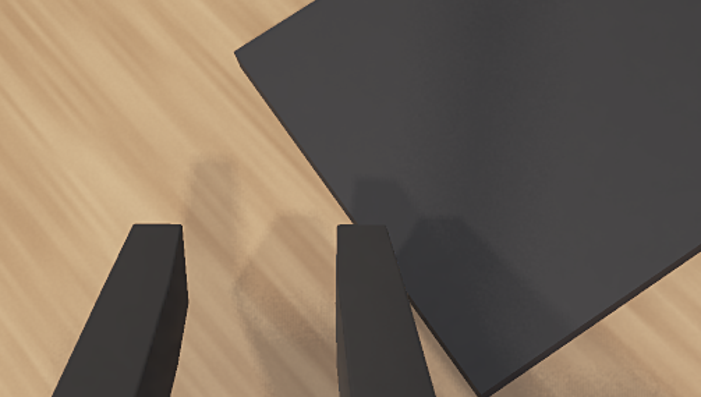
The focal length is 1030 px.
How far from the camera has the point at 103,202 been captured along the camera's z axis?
21.3cm

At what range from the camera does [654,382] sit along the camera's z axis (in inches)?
7.30

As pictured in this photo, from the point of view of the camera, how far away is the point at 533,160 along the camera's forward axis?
0.197 m

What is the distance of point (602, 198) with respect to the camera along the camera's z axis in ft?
0.632

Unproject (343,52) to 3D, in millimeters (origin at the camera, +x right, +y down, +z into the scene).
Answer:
(-1, -30, 212)

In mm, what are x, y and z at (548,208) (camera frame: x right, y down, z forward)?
(37, 2, 193)

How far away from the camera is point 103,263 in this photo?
0.208m

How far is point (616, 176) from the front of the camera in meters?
0.194

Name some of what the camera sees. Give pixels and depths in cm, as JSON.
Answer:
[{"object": "tile", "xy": [544, 112], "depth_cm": 20.1}]

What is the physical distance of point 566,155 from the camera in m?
0.197

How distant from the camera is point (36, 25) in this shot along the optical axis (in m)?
0.233
